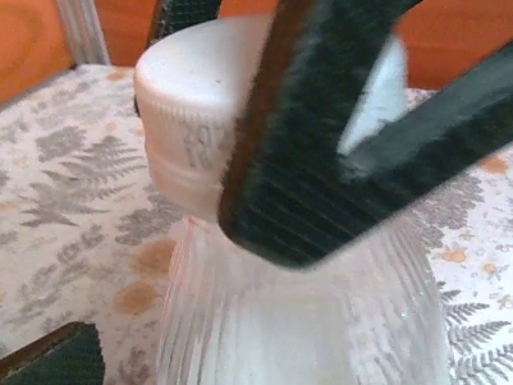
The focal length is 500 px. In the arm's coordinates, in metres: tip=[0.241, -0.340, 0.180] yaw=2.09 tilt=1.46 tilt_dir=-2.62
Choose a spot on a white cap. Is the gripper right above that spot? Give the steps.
White cap: at (188, 95)
Spot straight below the gripper: below the picture
Offset right in the picture ≈ -0.017 m
Offset up in the picture ≈ -0.003 m
Picture right, in the arm's axes = (cos(yaw), sin(yaw)) = (cos(2.09), sin(2.09)) = (-0.496, 0.868)
Picture up, in the arm's axes = (-sin(yaw), cos(yaw)) = (-0.868, -0.496)
Move = offset right × picture right + offset up × picture up = -0.017 × (-0.496, 0.868) + (-0.003) × (-0.868, -0.496) = (0.011, -0.013) m
New position = tip + move = (0.241, -0.340) + (0.011, -0.013) = (0.252, -0.353) m
Length of the move = √(0.011² + (-0.013)²) = 0.017 m
Lined up (within 0.02 m)? 0.017 < 0.02, so yes
